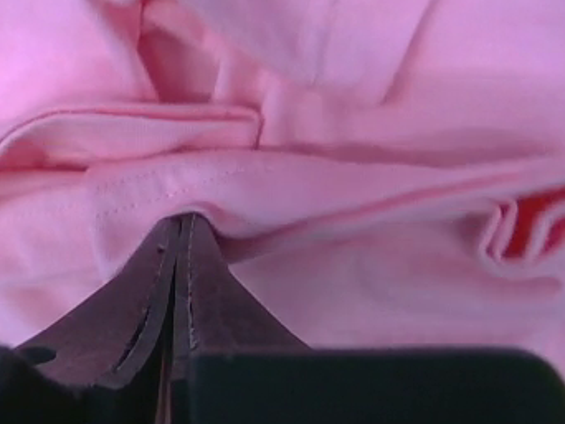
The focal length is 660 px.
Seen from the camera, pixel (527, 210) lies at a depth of 150 mm.
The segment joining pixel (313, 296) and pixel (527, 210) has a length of 54 mm.
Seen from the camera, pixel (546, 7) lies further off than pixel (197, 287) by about 39 mm.
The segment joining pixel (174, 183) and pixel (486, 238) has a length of 71 mm.
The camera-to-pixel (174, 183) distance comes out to 152 mm.
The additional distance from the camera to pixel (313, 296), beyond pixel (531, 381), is 132 mm.
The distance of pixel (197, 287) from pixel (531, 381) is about 70 mm.
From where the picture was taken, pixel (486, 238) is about 150 mm away.
